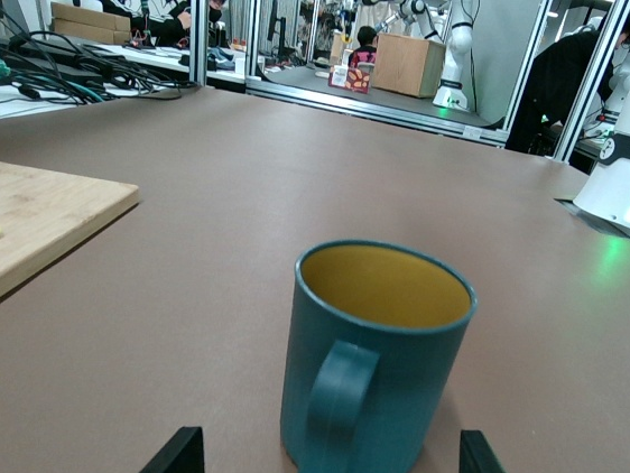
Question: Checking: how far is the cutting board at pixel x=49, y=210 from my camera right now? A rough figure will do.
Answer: 36cm, roughly.

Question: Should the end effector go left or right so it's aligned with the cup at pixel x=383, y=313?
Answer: Right for the cup.

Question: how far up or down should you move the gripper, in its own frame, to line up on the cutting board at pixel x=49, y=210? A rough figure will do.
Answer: Move the gripper 10cm up.

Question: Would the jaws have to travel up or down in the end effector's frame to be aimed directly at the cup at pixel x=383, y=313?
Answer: It's up.

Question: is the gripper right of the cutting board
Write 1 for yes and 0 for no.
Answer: 1

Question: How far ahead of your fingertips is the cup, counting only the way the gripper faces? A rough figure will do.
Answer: Approx. 7cm.

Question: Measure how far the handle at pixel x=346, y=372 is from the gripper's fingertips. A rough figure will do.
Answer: About 3cm straight-line.

